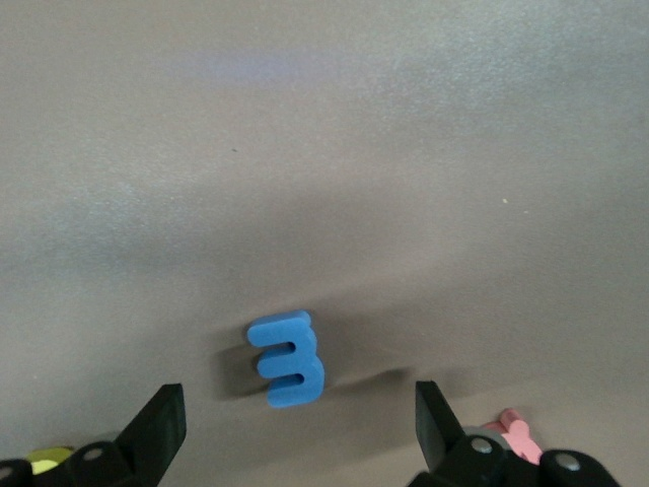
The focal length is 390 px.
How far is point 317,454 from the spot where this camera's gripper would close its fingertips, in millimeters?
33

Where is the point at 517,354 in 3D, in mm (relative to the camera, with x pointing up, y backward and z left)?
(-44, -157, -77)

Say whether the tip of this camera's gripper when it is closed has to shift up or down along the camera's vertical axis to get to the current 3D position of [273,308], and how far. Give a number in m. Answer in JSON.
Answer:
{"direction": "up", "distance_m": 0.034}

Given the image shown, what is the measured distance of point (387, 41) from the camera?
0.133m

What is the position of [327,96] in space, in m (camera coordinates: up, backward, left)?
(0.052, -0.137, 0.000)

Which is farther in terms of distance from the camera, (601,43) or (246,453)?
(246,453)

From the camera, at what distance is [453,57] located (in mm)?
133

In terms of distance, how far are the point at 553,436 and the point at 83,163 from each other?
0.717 ft

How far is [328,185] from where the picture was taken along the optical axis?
144 mm

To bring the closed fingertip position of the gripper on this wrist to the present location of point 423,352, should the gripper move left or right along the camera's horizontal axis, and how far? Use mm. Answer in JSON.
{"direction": "right", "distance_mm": 50}

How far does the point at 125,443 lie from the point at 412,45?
154mm

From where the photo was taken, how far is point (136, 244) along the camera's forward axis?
15.2cm

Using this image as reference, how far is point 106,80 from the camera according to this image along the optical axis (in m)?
0.139

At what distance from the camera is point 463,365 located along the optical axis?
0.159 m

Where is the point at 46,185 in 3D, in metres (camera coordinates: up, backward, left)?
(0.023, -0.148, 0.107)

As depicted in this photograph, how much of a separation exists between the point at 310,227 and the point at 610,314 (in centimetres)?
12.1

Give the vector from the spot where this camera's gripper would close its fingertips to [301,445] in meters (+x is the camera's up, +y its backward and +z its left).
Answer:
(-0.028, -0.007, 0.000)

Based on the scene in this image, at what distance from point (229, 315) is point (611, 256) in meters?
0.149

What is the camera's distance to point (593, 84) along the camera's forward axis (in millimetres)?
133

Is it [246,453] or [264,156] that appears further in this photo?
[246,453]

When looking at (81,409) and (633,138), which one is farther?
(81,409)

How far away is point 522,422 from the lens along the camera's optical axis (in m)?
0.156

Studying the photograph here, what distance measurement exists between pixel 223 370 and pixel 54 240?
8.5 centimetres

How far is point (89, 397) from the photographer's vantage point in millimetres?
169

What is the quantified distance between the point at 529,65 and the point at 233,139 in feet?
0.347
